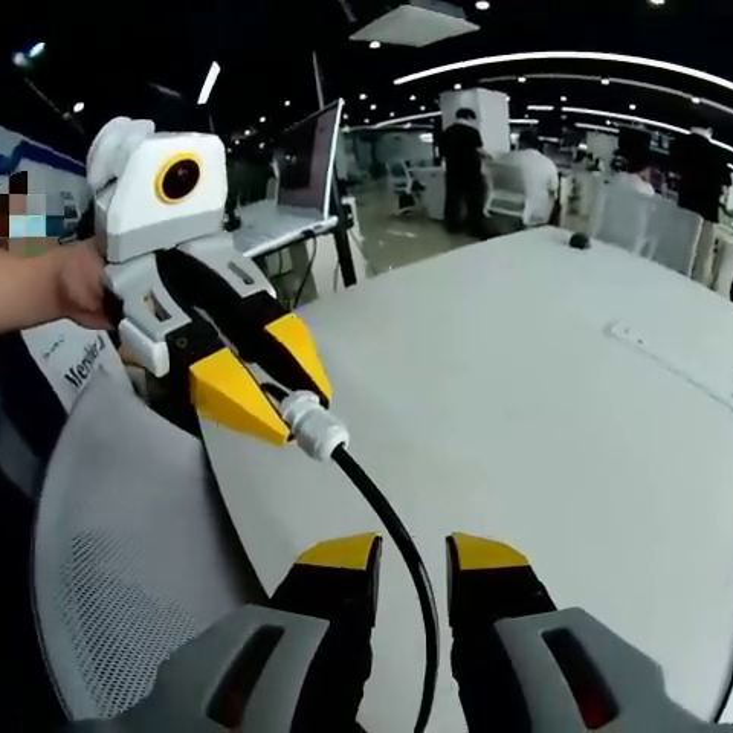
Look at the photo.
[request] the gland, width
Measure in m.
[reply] 0.017
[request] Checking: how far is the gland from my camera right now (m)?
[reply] 0.114
